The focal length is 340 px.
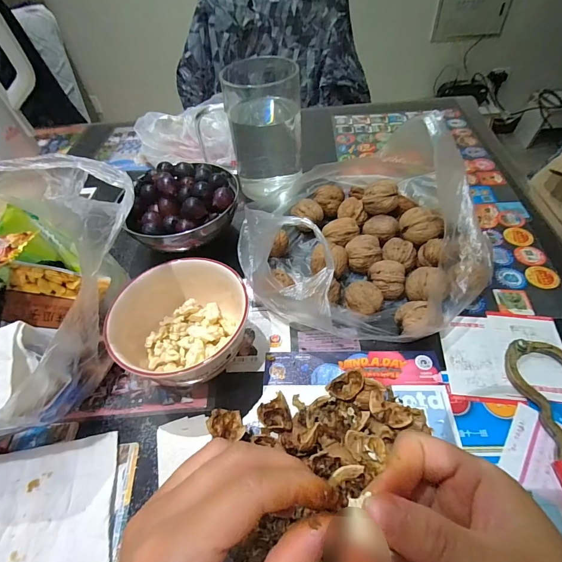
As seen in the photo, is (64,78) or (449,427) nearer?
(449,427)

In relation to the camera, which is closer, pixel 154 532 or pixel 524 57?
pixel 154 532

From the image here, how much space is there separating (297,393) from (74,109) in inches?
40.67

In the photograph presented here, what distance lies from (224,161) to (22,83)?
0.36m

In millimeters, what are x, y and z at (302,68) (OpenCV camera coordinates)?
(64, -642, 1023)

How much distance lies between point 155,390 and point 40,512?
0.11 metres

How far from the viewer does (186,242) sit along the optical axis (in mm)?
387

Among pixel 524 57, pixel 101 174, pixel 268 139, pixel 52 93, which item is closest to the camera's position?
pixel 101 174

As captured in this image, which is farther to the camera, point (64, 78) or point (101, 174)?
point (64, 78)

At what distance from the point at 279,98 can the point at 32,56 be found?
80.8 centimetres

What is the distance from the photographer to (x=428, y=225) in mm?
350

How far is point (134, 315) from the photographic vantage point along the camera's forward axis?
304mm

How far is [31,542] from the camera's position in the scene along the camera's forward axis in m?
0.23

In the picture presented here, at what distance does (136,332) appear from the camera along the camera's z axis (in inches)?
11.98

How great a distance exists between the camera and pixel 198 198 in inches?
14.24

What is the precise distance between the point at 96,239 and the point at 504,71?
2282 millimetres

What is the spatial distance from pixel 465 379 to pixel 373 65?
1983 mm

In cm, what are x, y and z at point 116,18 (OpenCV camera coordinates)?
(-73.0, -116.7, 151.3)

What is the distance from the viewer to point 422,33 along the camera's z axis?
5.465ft

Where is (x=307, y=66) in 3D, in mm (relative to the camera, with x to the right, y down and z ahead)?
(80, -642, 1017)

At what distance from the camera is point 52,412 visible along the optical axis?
24.0 cm

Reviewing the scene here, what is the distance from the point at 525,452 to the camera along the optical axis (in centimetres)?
25.0

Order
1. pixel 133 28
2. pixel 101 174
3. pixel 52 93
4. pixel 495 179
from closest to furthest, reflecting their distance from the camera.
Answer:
pixel 101 174
pixel 495 179
pixel 52 93
pixel 133 28
